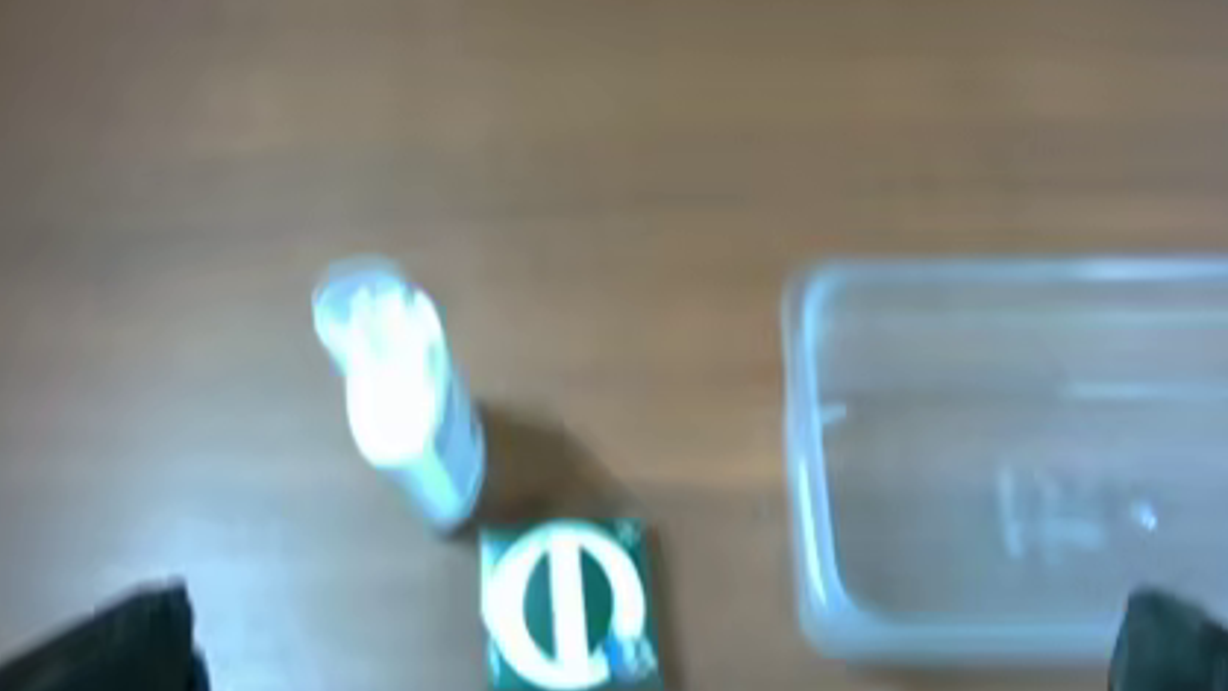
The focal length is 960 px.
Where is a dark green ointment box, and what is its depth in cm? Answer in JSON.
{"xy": [571, 618], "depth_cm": 35.0}
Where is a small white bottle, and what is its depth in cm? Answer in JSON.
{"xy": [412, 416], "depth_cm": 31.3}
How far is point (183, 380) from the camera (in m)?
0.426
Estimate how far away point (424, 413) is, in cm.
31.6
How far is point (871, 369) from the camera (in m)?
0.414
